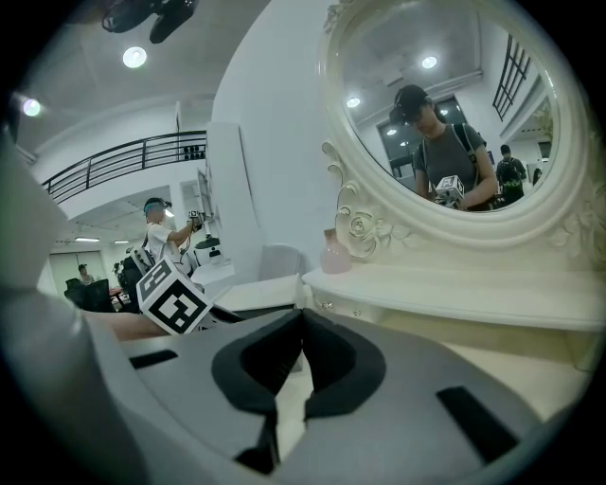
<question>In this picture, how far from the camera is the spot at pixel (350, 264)?</question>
<answer>about 330 mm</answer>
<question>Give me the range from the camera to the spot at pixel (288, 231).</question>
<answer>about 668 mm</answer>
<question>Which has the larger depth value, the spot at pixel (189, 155) or the spot at pixel (201, 276)?</question>
<answer>the spot at pixel (189, 155)</answer>
<question>How far away does the spot at pixel (193, 139) sit from the point where this was shot?</question>
<answer>about 2330 mm</answer>
<question>Find the distance between the spot at pixel (427, 242) and the camera.</question>
<answer>about 212 mm</answer>
<question>how far apart the spot at pixel (189, 155) and the spot at pixel (288, 231)</question>
<answer>about 3370 mm</answer>
<question>Guess how far the spot at pixel (316, 121) is from the lens.</question>
<answer>about 371 mm</answer>
